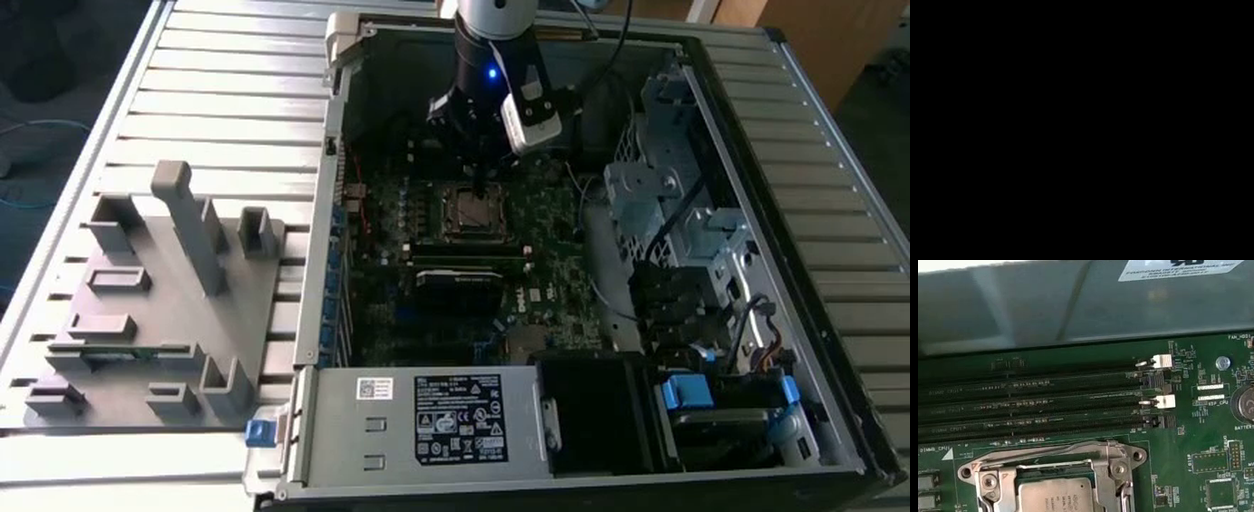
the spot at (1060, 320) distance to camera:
142 millimeters
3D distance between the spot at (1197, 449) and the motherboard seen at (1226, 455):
17 millimeters
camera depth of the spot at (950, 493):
185 millimeters
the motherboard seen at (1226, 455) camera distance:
207 millimeters
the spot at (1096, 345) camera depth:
199 millimeters
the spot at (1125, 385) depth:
196 millimeters
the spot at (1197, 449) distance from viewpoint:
205 millimeters
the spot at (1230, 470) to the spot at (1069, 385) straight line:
102 millimeters
